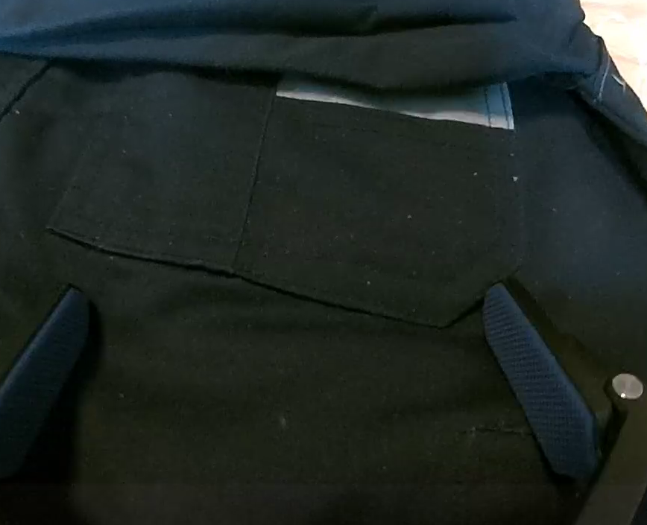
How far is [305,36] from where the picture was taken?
146mm

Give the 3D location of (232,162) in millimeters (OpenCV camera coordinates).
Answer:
(-27, -29, 134)

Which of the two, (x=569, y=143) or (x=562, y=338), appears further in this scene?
(x=569, y=143)

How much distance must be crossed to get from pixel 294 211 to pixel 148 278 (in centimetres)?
4.4

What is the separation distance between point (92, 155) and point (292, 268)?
0.08m

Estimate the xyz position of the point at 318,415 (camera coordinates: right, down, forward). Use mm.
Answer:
(-1, 36, 105)

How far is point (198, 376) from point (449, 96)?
113 millimetres

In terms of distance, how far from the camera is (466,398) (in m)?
0.11

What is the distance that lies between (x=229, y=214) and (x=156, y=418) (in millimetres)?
59

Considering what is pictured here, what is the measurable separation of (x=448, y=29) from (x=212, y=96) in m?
0.08

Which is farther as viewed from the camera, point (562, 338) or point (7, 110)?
point (7, 110)

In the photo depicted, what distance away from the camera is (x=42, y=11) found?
14.8 centimetres

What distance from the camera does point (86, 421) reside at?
10.0cm

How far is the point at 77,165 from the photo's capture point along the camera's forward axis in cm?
13.6

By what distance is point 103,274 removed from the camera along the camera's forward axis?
121mm

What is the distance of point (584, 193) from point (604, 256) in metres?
0.02

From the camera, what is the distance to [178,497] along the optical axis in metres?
0.09

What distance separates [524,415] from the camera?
0.333 ft

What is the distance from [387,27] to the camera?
14.3 cm

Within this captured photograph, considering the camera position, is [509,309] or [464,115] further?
[464,115]

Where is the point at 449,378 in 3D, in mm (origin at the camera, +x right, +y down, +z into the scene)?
(31, 29, 109)
